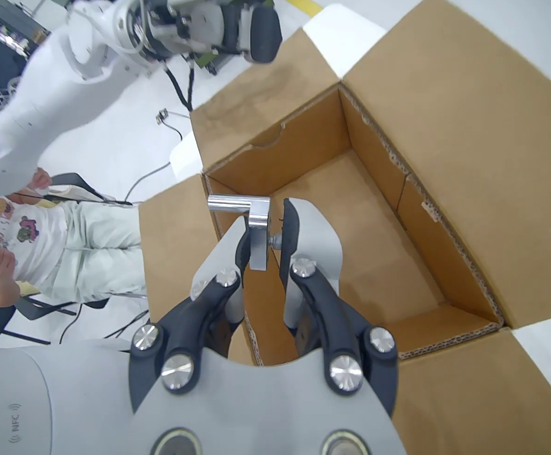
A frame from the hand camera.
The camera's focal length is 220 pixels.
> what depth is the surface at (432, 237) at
~24.5 cm
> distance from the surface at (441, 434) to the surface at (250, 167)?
~36.7 cm
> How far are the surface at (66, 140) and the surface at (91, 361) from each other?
~300.1 cm
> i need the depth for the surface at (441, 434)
~15.1 cm
